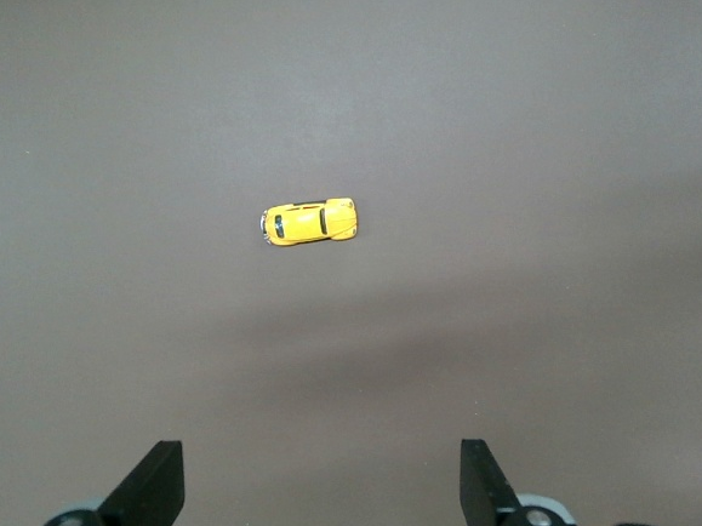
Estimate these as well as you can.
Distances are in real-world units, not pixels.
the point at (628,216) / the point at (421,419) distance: 358 mm.
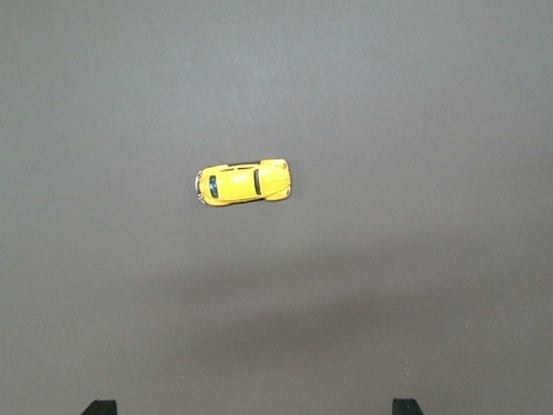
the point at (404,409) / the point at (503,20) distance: 534 mm.
